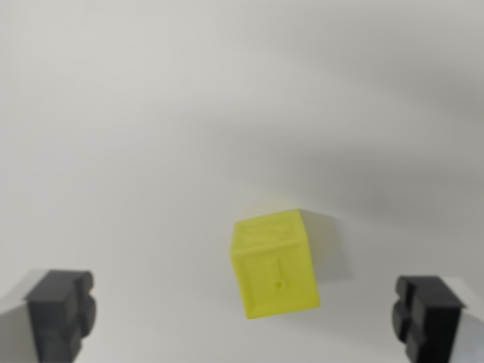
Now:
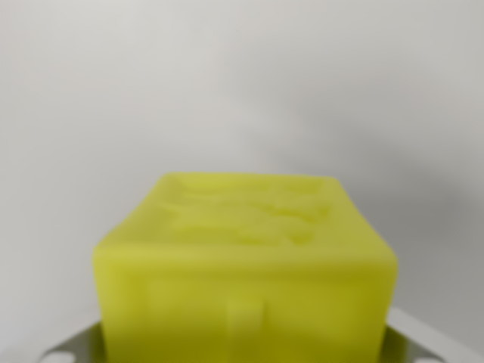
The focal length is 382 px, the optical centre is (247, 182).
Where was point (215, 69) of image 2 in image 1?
[232, 186]
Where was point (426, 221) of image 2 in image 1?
[437, 259]
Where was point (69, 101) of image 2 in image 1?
[127, 237]
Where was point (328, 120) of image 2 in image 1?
[332, 202]
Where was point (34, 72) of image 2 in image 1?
[96, 224]
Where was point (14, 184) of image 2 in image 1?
[101, 307]
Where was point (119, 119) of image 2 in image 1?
[168, 241]
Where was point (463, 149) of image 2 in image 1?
[451, 196]
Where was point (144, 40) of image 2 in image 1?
[172, 180]
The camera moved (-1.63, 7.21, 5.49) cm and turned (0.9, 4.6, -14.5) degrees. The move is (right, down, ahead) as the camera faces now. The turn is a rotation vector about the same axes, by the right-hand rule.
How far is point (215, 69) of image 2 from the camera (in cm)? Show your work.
Same point in image 1: (232, 186)
Lens distortion: small
With the camera's turn undone = (232, 186) rotated by (-0.9, -4.6, 14.5) degrees = (200, 184)
Disparity in y = 184 - 69 = 115 px
Pixels from centre = 184 - 182 = 2 px
Depth = (focal length · move down - pixels from centre · move ahead) / disparity = (382 · 7.21 - 2 · 5.49) / 115 = (2754.22 - 10.98) / 115 = 2743.24 / 115 = 23.9 cm
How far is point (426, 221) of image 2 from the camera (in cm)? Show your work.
Same point in image 1: (437, 259)
Lens distortion: small
With the camera's turn undone = (437, 259) rotated by (-0.9, -4.6, 14.5) degrees = (376, 303)
Disparity in y = 303 - 221 = 82 px
Pixels from centre = 303 - 182 = 121 px
Depth = (focal length · move down - pixels from centre · move ahead) / disparity = (382 · 7.21 - 121 · 5.49) / 82 = (2754.22 - 664.29) / 82 = 2089.93 / 82 = 25.5 cm
